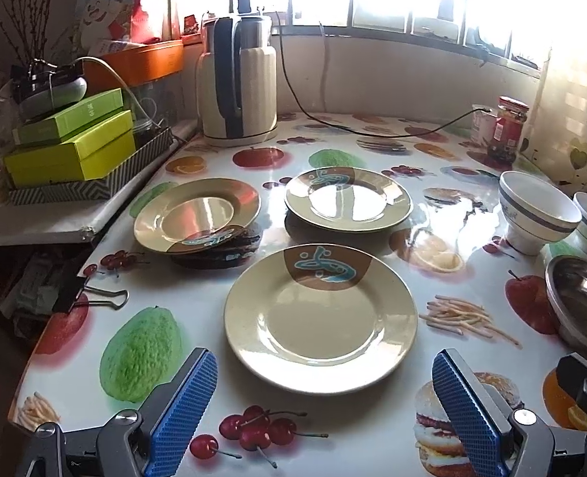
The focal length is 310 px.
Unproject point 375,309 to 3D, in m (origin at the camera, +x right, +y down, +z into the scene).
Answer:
(0.065, 0.057, 0.240)

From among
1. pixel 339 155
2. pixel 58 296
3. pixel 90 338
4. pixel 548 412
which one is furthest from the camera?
pixel 339 155

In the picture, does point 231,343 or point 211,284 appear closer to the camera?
point 231,343

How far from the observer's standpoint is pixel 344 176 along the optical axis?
1.324 feet

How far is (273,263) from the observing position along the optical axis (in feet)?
0.908

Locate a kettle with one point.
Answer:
(238, 85)

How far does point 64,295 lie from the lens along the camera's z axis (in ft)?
0.867

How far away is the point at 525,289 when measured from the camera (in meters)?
0.252

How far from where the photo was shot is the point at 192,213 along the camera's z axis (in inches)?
13.92

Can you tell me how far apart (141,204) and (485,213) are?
18.29 inches

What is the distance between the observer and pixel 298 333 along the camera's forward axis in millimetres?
227

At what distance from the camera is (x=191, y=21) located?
25.09 inches

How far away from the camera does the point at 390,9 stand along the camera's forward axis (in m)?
0.577

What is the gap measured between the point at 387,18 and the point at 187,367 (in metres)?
0.799

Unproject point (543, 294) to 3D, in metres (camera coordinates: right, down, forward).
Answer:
(0.258, 0.052, 0.245)

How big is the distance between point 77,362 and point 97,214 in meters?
0.252

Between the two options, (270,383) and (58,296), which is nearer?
(270,383)

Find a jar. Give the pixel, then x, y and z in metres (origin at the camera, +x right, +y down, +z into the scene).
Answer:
(508, 131), at (0.410, -0.223, 0.481)

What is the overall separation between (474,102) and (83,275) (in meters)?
0.878
